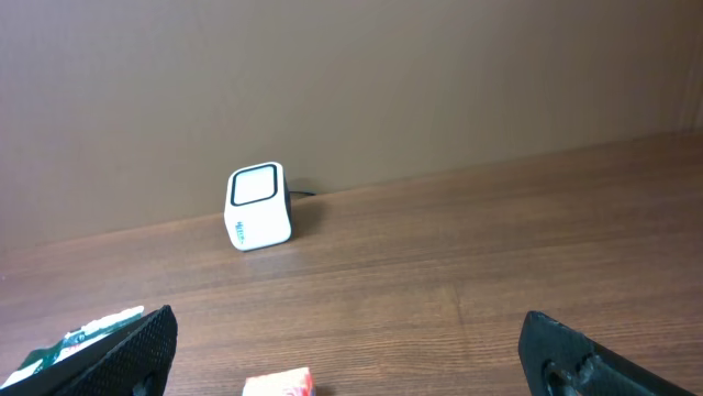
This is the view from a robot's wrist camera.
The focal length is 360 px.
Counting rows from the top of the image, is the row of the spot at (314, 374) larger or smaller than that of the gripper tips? Larger.
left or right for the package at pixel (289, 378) Left.
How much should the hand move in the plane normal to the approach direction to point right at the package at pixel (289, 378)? Left: 4.6 cm, then down: 17.1 cm.
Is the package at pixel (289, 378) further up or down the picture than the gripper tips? Down.
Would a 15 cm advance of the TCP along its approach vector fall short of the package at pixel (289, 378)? No.
